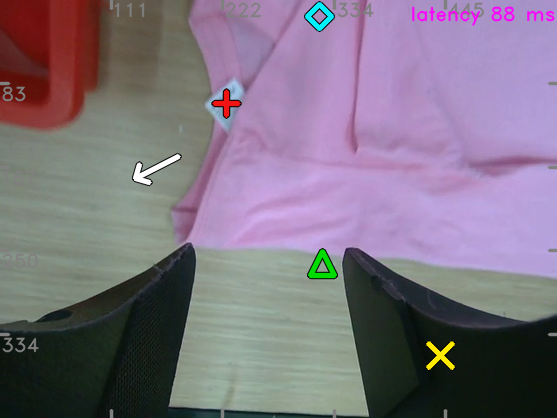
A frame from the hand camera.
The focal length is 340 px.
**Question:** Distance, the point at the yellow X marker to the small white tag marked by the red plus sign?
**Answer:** ~9.4in

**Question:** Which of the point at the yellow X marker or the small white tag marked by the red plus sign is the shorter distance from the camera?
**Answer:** The point at the yellow X marker

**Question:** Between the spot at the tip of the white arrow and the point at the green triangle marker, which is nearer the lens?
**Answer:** The spot at the tip of the white arrow

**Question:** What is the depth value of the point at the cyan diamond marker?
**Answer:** ~9.7in

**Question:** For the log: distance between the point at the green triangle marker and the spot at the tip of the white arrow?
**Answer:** ~7.1in

